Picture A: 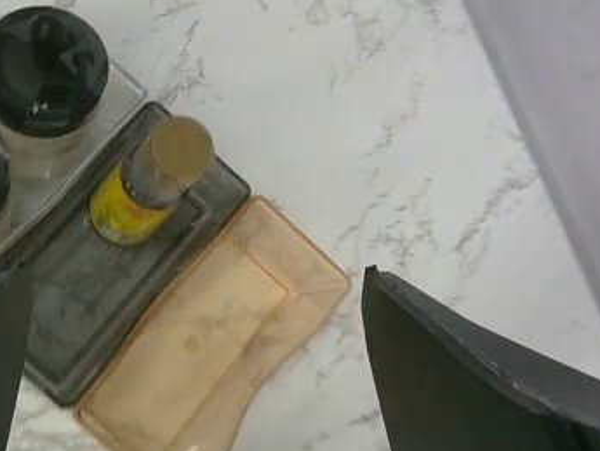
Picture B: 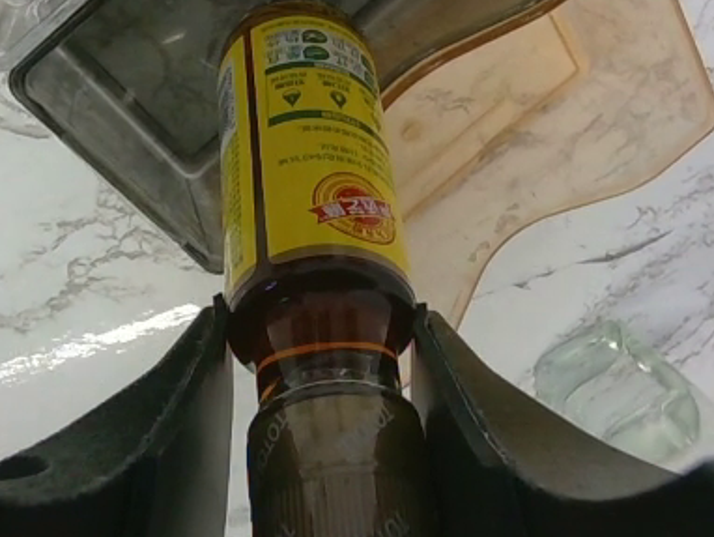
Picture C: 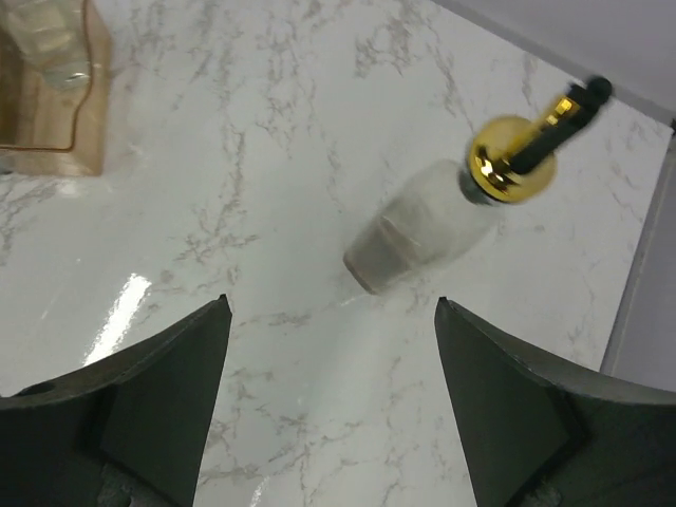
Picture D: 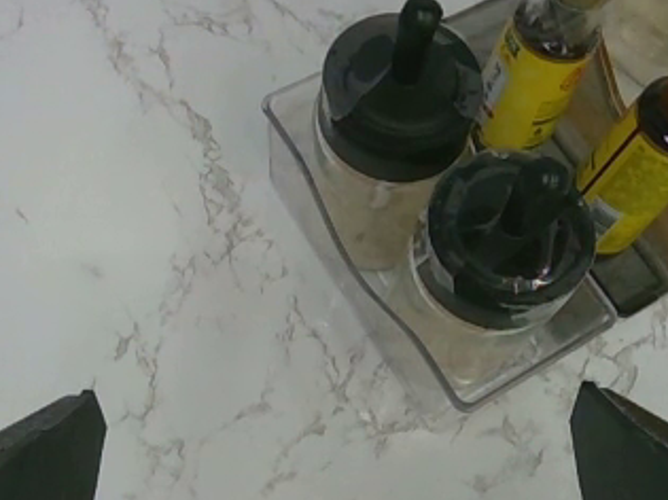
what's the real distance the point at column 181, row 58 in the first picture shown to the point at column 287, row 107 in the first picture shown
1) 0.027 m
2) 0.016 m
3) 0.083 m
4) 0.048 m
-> 3) 0.083 m
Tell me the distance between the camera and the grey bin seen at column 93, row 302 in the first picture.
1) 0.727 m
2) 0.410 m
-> 2) 0.410 m
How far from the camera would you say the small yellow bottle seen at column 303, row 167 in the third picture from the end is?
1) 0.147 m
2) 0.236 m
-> 1) 0.147 m
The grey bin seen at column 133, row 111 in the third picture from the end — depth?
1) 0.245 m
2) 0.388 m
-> 1) 0.245 m
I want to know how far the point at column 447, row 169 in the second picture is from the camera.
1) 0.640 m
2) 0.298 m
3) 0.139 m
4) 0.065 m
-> 2) 0.298 m
